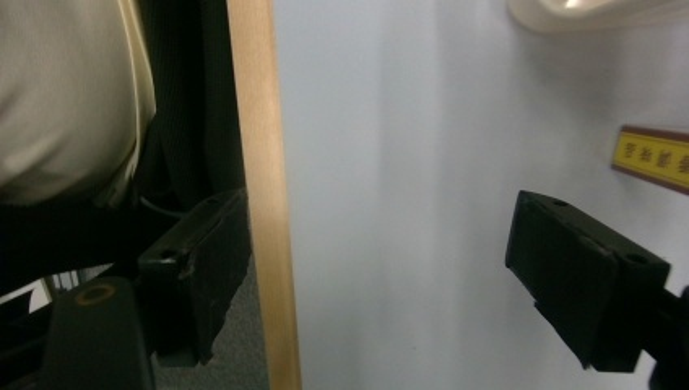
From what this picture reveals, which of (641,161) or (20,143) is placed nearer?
(641,161)

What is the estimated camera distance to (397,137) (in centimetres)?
20.0

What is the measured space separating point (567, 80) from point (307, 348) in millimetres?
225

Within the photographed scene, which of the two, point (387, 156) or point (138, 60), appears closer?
point (387, 156)

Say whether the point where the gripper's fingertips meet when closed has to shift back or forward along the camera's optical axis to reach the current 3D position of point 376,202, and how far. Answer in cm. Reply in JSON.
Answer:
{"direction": "forward", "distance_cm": 9.9}

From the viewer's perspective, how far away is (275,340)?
0.864ft

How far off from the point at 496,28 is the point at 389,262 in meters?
0.142

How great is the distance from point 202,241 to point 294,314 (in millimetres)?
197

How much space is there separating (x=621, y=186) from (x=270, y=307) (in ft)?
0.755

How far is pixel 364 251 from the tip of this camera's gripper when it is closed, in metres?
0.111

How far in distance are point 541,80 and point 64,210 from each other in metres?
0.369

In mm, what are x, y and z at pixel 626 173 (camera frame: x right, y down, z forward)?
(139, -11, 172)

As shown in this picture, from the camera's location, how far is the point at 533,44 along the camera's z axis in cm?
17.7

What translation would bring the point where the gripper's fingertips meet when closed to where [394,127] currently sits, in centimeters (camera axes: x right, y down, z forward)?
(1.9, -4.4, 8.6)

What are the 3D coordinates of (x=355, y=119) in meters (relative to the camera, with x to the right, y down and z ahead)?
(0.006, -0.043, 0.201)

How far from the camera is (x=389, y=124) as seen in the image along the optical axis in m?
0.199

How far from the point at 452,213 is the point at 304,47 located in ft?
0.413

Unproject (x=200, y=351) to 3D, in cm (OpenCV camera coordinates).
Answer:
(-2.9, 3.1, 7.0)

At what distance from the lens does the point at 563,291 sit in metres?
0.079

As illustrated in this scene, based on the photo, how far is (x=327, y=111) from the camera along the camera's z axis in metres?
0.202

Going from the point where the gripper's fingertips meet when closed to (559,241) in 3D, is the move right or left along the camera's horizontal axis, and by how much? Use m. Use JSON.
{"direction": "right", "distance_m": 0.041}

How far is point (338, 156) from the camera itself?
0.208 meters

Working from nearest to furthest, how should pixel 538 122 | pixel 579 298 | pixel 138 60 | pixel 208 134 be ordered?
1. pixel 579 298
2. pixel 538 122
3. pixel 138 60
4. pixel 208 134

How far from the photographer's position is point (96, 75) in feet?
0.734

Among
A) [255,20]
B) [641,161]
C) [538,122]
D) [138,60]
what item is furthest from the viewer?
[138,60]

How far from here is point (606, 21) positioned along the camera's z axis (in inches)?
6.64
